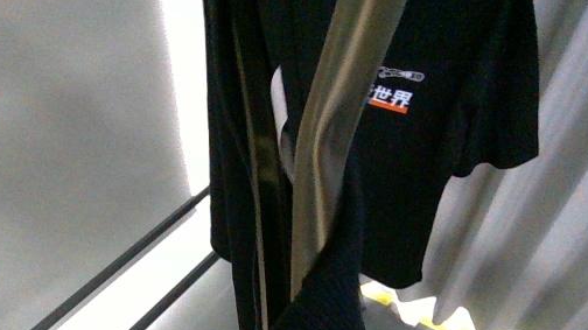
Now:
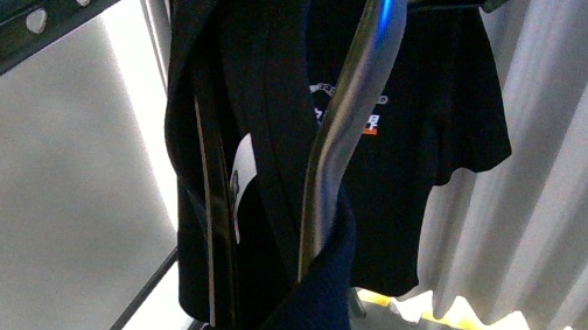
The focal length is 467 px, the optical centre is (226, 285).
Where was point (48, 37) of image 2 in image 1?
out of view
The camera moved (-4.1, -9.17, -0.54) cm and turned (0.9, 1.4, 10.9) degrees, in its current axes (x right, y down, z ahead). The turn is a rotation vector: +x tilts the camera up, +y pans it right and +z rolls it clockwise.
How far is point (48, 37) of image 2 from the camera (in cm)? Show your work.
Match in image 1: out of view, so can't triangulate
Depth by eye ≈ 37.1 cm
